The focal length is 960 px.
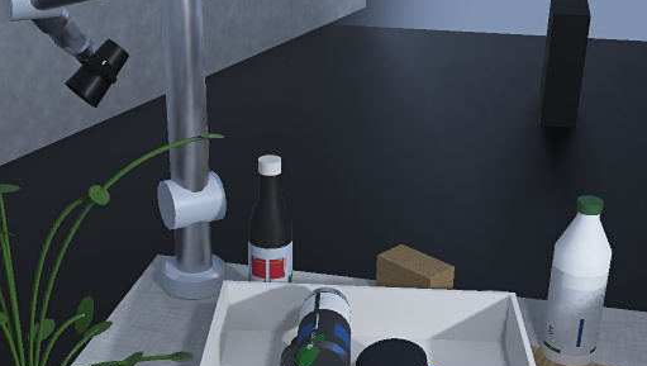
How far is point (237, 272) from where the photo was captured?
1.448m

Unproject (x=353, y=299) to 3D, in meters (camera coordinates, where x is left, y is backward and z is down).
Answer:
(-0.040, -1.265, 0.153)

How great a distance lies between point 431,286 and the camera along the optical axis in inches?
51.91

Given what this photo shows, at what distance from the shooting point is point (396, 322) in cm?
127.6

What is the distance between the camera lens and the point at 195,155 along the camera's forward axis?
130.5cm

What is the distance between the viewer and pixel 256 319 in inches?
50.52

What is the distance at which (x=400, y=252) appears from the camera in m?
1.381

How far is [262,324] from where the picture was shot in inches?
50.63

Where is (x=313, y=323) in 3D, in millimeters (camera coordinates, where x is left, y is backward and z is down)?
(12, -1111, 163)

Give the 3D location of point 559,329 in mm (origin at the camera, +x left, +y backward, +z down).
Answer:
(-296, -1228, 185)

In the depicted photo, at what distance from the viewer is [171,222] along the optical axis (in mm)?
1331

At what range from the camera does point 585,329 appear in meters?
1.219
